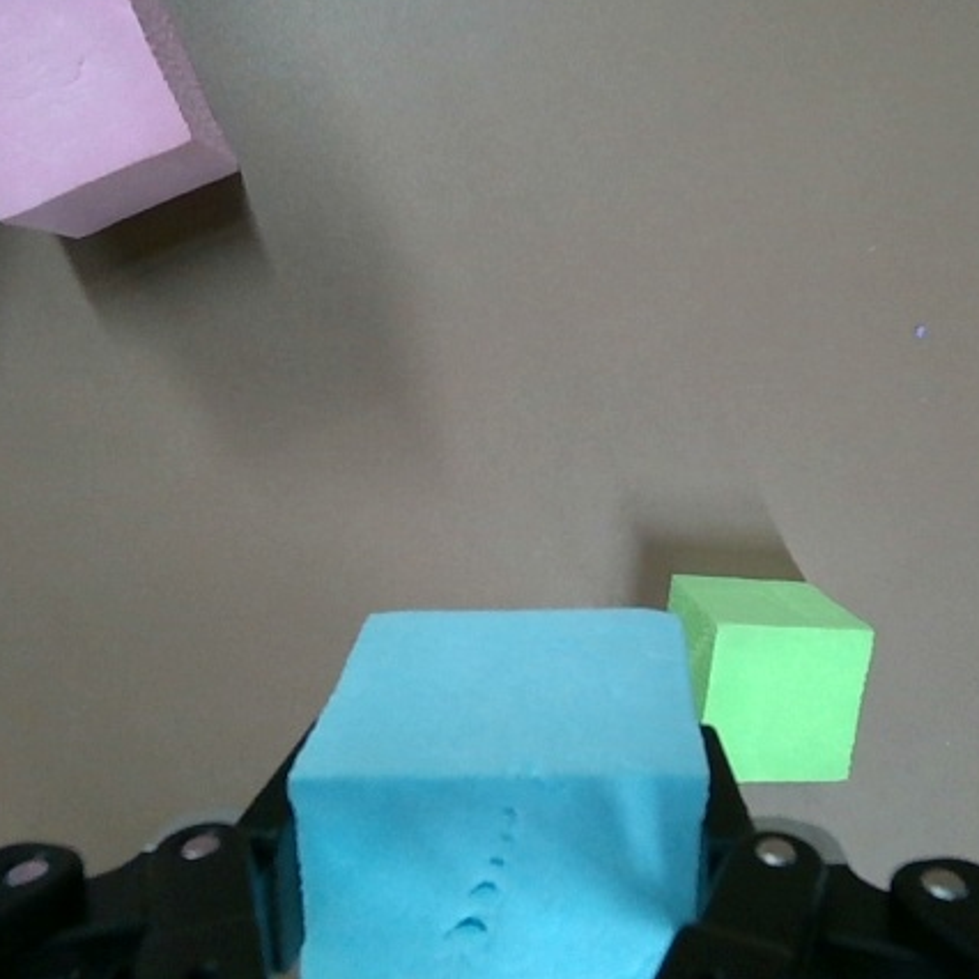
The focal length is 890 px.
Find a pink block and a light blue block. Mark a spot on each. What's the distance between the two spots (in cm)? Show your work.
Pink block: at (54, 67), depth ≈ 25.7 cm
Light blue block: at (499, 780), depth ≈ 12.0 cm
Difference in the image plane ≈ 21.1 cm
Depth difference = 25.7 − 12.0 = 13.7 cm
Straight-line distance = √(difference in the image plane² + depth difference²) = √(21.1² + 13.7²) = 25.2 cm
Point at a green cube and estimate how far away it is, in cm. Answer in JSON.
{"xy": [780, 653], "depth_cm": 31.5}
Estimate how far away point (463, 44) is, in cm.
32.7
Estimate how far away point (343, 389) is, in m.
0.339
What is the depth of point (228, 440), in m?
0.336
